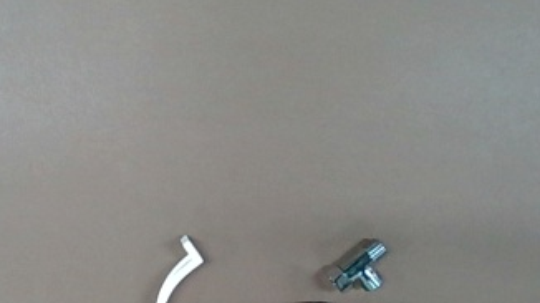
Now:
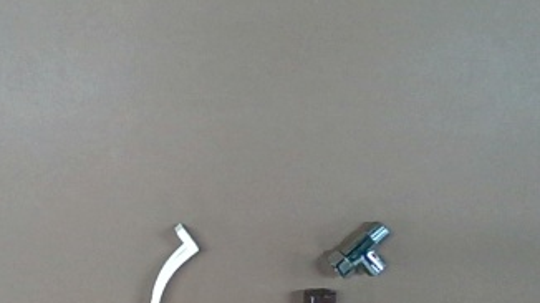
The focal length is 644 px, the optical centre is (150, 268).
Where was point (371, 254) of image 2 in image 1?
[369, 270]
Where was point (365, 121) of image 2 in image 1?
[367, 142]
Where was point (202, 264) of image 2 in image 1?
[206, 274]
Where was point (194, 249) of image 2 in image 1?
[199, 260]
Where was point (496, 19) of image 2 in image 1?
[496, 48]
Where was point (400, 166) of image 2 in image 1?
[399, 186]
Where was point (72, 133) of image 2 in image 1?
[83, 144]
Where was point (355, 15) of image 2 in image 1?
[361, 40]
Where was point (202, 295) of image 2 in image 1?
out of view
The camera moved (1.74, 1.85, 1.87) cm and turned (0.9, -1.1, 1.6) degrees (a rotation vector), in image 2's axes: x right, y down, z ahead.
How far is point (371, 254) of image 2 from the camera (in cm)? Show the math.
In image 1: (369, 270)
Lens distortion: small
With the camera's turn undone = (369, 270) rotated by (-0.9, 1.1, -1.6) degrees = (383, 274)
Disparity in y = 274 − 254 = 20 px
Pixels from centre = 274 − 268 = 6 px
Depth = (focal length × move down − pixels from centre × move ahead) ÷ disparity = (644 × 1.85 − 6 × 1.87) ÷ 20 = (1191.4 − 11.22) ÷ 20 = 1180.18 ÷ 20 = 59.0 cm
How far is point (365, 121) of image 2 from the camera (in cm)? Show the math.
In image 1: (367, 142)
Lens distortion: small
With the camera's turn undone = (367, 142) rotated by (-0.9, 1.1, -1.6) degrees = (377, 145)
Disparity in y = 145 − 121 = 24 px
Pixels from centre = 145 − 268 = -123 px
Depth = (focal length × move down − pixels from centre × move ahead) ÷ disparity = (644 × 1.85 − (-123) × 1.87) ÷ 24 = (1191.4 − (-230.01)) ÷ 24 = 1421.41 ÷ 24 = 59.2 cm
